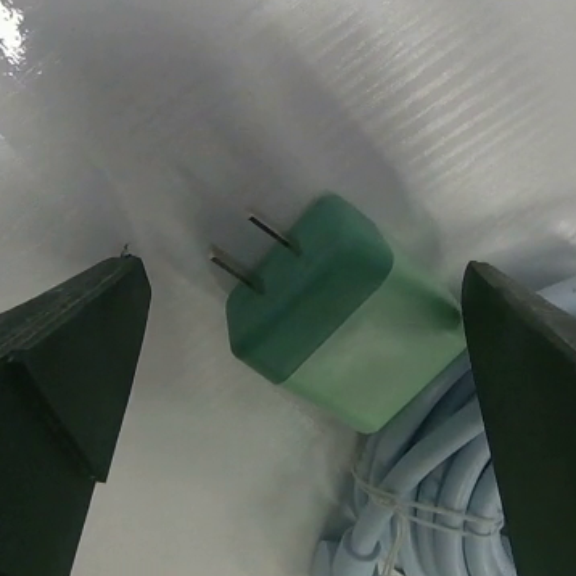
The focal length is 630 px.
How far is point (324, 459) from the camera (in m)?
0.189
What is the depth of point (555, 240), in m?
0.175
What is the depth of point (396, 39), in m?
0.146
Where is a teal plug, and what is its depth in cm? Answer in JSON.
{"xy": [335, 316], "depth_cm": 13.9}
